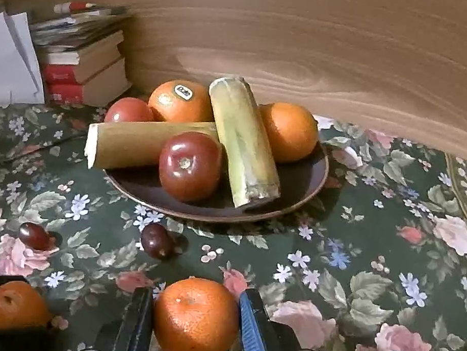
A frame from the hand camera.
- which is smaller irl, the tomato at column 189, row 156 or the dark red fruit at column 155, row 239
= dark red fruit
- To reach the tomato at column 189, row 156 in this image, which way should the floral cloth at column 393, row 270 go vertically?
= up
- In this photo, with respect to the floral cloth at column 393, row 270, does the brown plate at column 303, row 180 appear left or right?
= left
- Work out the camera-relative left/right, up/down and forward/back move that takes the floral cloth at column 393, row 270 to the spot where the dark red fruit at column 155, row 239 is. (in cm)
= 16.7 to the left; 2.3 up; 1.3 forward
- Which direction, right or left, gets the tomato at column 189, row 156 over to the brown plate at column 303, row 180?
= right
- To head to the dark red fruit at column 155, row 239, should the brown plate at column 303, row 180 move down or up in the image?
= down
